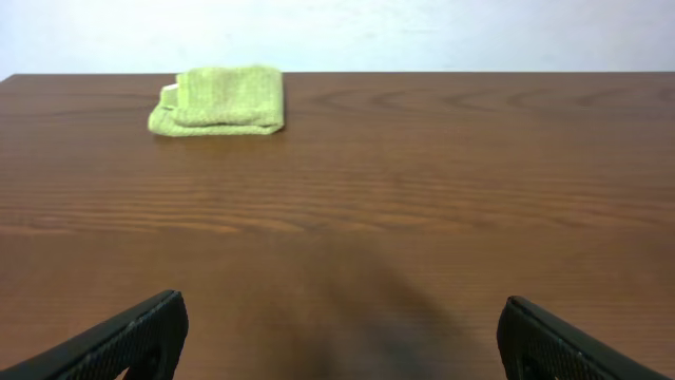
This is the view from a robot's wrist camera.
end effector tip to the cloth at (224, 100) distance (millimeters) ... 413
